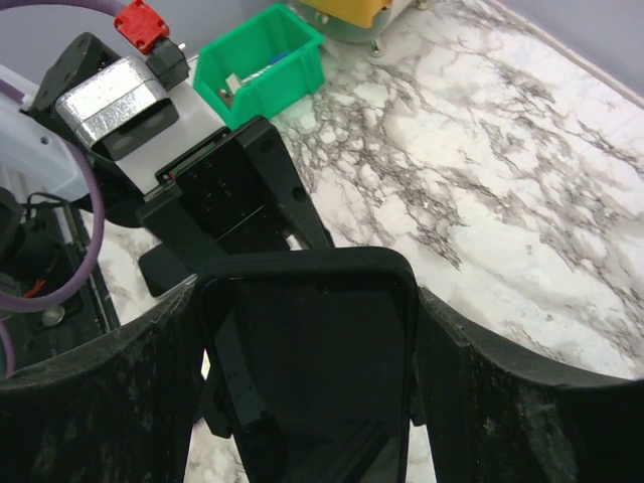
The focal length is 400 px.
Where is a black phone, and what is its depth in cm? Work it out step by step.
Location: (309, 329)
Opposite edges: (211, 365), (411, 365)
Size in pixels = 411 - 211 = 200 px
Physical size: about 7.0 cm
Depth = focal length * physical size / size in pixels = 400 * 7.0 / 200 = 14.0 cm
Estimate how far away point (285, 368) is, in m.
0.139
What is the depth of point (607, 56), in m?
0.526
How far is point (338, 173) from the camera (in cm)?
53.0
